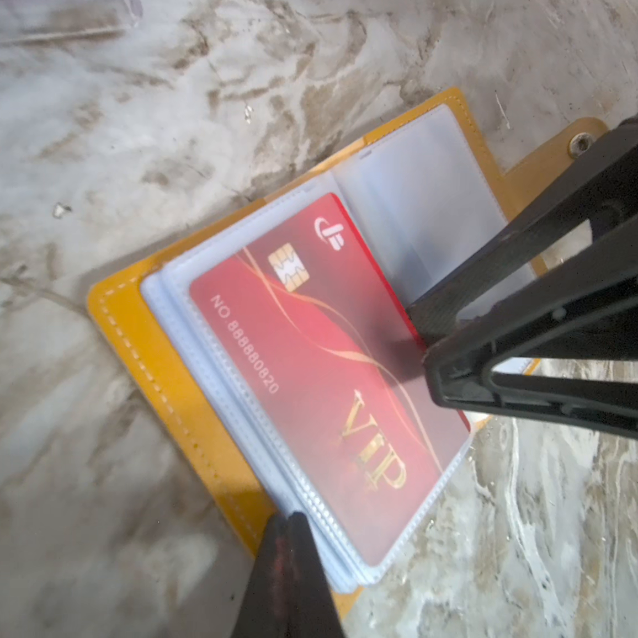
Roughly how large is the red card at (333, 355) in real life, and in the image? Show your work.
Actual size ≈ 8.5 cm
Opposite edges: (258, 238), (425, 498)
Size in the image = sqrt((425 - 258)^2 + (498 - 238)^2) = 309 px
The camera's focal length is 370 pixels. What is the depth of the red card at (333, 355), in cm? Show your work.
Depth = focal length * actual size / size in the image = 370 * 8.5 / 309 = 10.2 cm
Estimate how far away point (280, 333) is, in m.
0.098
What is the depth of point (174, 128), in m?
0.108
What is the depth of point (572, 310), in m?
0.084
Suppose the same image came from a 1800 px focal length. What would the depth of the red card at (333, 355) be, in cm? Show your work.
Depth = focal length * actual size / size in the image = 1800 * 8.5 / 309 = 49.5 cm
